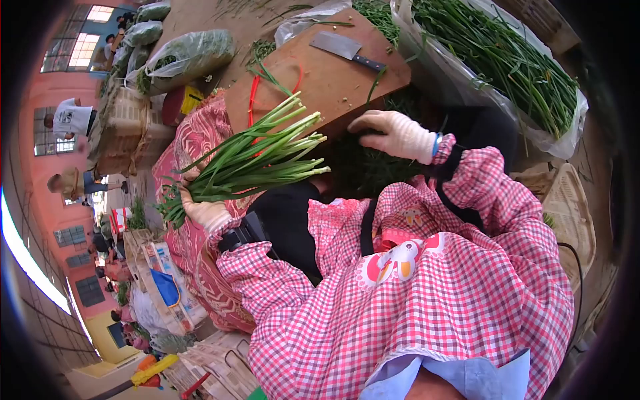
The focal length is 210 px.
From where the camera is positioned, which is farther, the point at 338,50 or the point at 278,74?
the point at 278,74

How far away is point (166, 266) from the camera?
108.8cm

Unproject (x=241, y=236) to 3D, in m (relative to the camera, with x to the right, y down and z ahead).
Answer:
(-0.141, 0.066, 0.376)

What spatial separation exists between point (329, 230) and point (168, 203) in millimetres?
404

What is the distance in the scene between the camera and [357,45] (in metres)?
0.456

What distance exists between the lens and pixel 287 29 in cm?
66.1

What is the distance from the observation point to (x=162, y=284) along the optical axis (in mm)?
969

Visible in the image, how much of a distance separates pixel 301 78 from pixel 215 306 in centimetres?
85.8

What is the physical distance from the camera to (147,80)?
2.640 feet

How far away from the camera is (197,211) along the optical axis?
368 millimetres

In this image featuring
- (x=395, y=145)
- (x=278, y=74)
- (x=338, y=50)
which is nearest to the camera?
(x=395, y=145)

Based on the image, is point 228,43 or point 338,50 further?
point 228,43

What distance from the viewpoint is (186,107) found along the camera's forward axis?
1068mm

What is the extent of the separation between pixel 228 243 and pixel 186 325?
45.61 inches

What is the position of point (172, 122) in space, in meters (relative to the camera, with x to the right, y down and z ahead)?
(-0.974, -0.545, 1.074)

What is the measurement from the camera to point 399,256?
0.950 feet

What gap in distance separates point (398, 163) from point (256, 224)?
495 millimetres

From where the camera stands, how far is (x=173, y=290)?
3.329 feet

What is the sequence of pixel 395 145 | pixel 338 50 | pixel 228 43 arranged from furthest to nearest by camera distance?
pixel 228 43
pixel 338 50
pixel 395 145

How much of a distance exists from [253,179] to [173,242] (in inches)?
43.82

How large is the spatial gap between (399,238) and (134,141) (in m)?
1.697

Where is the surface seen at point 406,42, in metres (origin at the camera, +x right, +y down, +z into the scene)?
(0.269, -0.463, 0.413)
